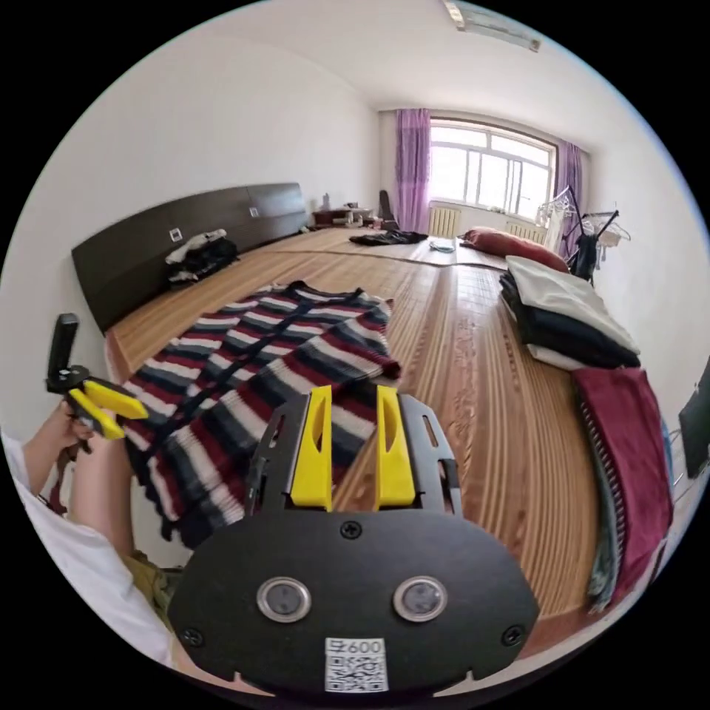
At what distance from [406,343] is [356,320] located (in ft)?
0.508

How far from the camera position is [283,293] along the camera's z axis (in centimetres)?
72.1

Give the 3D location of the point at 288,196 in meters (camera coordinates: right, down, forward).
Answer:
(-0.737, -1.971, 1.912)

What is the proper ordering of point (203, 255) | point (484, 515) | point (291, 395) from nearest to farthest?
point (484, 515) < point (291, 395) < point (203, 255)

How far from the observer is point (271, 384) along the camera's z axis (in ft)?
1.256

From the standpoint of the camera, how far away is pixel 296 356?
0.434m

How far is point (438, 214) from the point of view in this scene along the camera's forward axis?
11.916ft

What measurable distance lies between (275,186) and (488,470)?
9.113ft

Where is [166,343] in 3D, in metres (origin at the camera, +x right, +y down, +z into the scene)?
(-0.639, -0.072, 0.544)

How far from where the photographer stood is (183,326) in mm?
616

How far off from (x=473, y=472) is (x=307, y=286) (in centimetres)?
76.5

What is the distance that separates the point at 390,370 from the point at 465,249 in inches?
48.70

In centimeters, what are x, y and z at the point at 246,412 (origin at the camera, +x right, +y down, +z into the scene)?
(-18.5, 8.4, 33.5)

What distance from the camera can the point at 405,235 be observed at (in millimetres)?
1540

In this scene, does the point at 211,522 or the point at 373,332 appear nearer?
the point at 211,522

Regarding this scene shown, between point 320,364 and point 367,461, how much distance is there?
21.4 centimetres

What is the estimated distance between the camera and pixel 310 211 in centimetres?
233.9

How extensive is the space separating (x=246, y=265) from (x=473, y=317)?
126.0 cm

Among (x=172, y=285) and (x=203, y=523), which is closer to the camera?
(x=203, y=523)

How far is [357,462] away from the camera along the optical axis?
280 millimetres

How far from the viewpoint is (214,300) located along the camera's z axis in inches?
29.80

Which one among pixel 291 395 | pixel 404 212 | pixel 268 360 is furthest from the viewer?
pixel 404 212

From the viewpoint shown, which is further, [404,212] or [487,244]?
[404,212]
